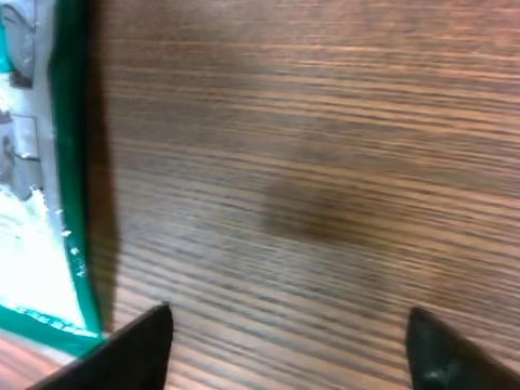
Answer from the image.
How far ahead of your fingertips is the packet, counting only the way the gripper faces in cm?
About 5.4 cm
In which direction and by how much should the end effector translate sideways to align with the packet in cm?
Left 12.2 cm
